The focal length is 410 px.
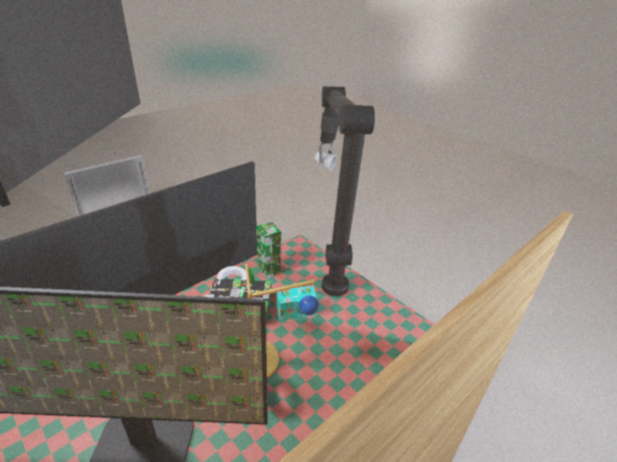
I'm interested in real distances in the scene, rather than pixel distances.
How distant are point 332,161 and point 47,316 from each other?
1267 mm

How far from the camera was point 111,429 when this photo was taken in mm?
1013

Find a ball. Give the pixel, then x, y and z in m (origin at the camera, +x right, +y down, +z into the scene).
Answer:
[308, 305], at (0.001, 0.201, 1.095)

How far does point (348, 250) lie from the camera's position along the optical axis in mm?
1373

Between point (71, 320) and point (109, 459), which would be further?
point (109, 459)

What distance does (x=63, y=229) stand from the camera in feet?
4.58

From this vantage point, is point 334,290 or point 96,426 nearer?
point 96,426

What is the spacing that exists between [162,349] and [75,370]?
196 millimetres

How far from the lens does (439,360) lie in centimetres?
67.7

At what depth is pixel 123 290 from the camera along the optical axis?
1.68 meters

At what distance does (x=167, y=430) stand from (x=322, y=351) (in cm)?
47.7

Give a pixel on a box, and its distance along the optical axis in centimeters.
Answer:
(269,249), 144.8 centimeters

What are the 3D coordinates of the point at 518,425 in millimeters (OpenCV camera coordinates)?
(1041, 969, 2022)

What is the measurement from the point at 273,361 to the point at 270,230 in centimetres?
45.2

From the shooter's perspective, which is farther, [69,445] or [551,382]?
[551,382]

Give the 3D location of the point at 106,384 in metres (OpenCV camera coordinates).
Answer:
(-0.411, 0.313, 0.828)

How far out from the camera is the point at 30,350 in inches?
30.41

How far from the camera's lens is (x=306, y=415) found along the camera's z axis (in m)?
1.08

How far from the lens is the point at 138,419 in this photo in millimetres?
899
